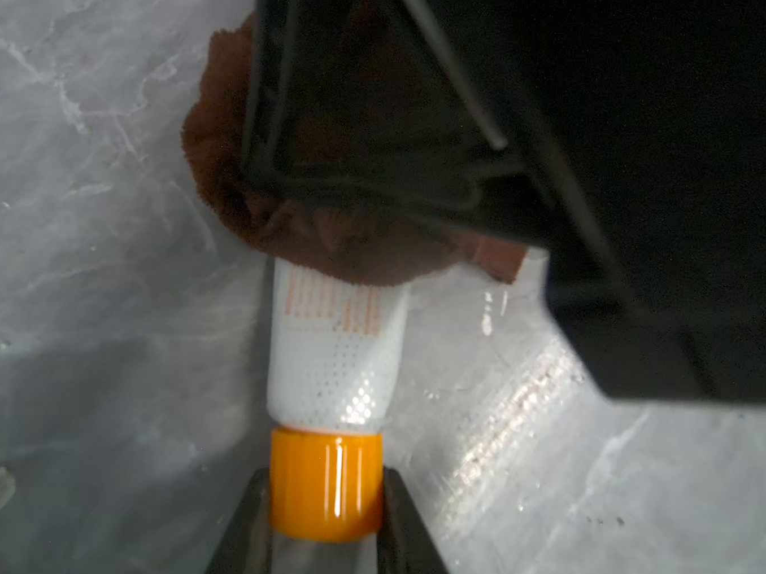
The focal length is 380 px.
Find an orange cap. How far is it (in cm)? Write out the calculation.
Pixel: (325, 469)
Edges: (270, 482), (382, 489)
Apparent size = √((382 − 270)² + (489 − 482)²) = 112 px
True size ≈ 2.6 cm
Depth = focal length × true size / apparent size = 380 × 2.6 / 112 = 8.8 cm
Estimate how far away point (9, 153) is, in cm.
12.5
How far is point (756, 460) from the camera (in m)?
0.107
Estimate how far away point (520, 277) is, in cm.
11.6
